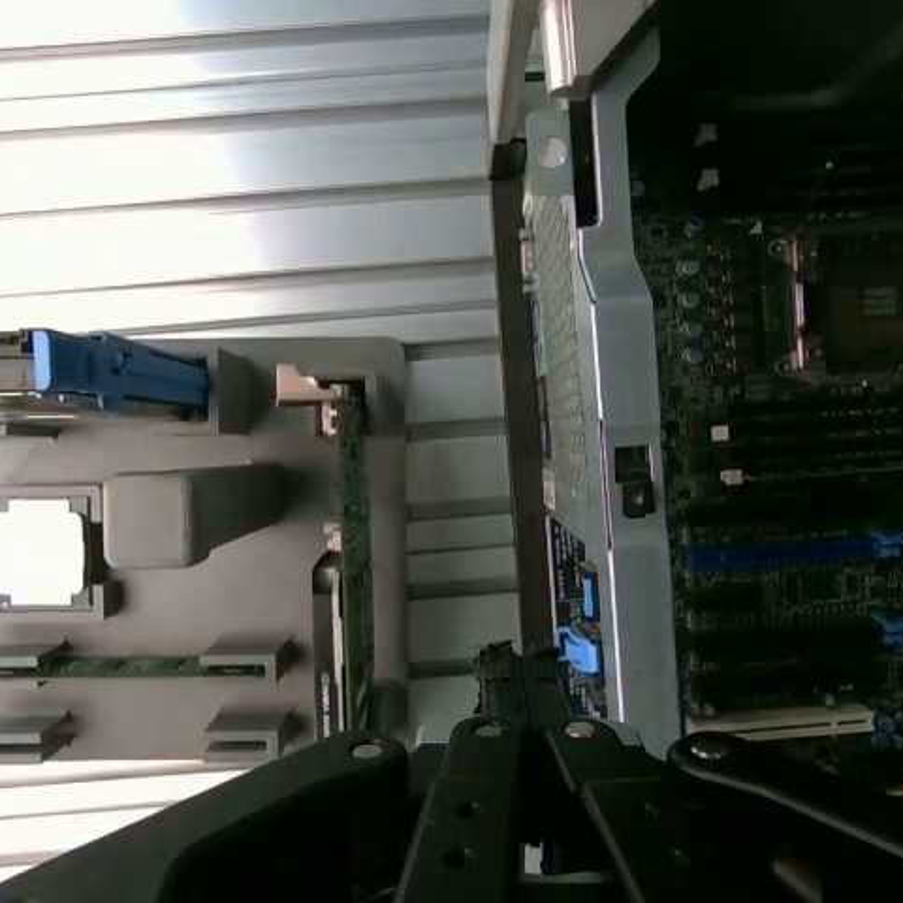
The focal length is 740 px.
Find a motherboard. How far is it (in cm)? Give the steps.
Pixel: (870, 452)
Endpoints: (854, 121), (874, 749)
Size in the image = sqrt((874 - 854)**2 + (749 - 121)**2) = 628 px
Actual size ~ 29.9 cm
Distance from the camera = focal length * actual size / size in the image = 740 * 29.9 / 628 = 35.2 cm
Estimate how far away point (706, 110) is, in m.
0.337
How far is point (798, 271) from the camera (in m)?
0.348
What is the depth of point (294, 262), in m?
0.367
